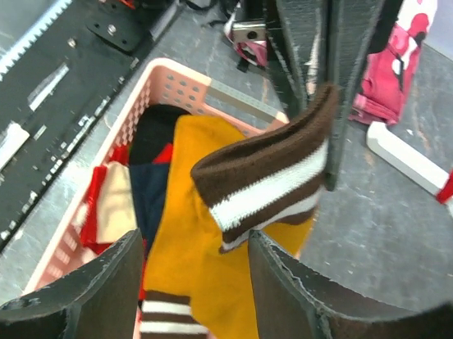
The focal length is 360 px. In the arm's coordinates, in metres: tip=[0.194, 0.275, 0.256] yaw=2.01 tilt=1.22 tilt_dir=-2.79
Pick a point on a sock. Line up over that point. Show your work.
Sock: pixel (260, 178)
Spot straight below the gripper: (139, 283)
Offset right in the image ≈ 0.017 m
Offset up in the image ≈ 0.017 m
Image right, in the arm's axes = (cos(yaw), sin(yaw)) = (cos(2.01), sin(2.01)) = (-0.425, 0.905)
Image up, in the arm's axes = (-sin(yaw), cos(yaw)) = (-0.905, -0.425)
Move = offset right × image right + offset up × image up = 0.017 × (-0.425, 0.905) + 0.017 × (-0.905, -0.425) = (-0.023, 0.008) m
New position = tip + move = (0.194, 0.275) + (-0.023, 0.008) = (0.171, 0.283) m
Distance to move = √((-0.023)² + 0.008²) = 0.024 m
Lined up before the move (within 0.02 m)? 0.024 ≥ 0.02, so no
